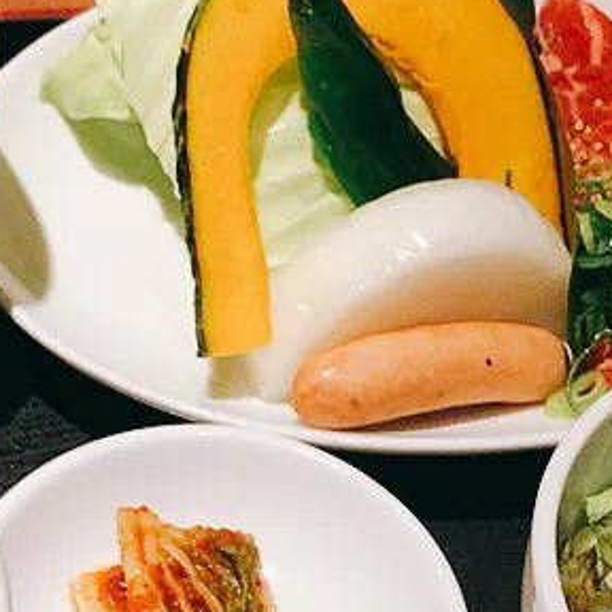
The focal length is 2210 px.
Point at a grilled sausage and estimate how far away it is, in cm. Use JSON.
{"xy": [428, 372], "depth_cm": 48.3}
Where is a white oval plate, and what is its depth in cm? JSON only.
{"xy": [139, 256], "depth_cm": 52.7}
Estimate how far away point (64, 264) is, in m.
0.515
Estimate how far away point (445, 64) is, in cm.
52.8
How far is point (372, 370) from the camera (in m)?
0.478
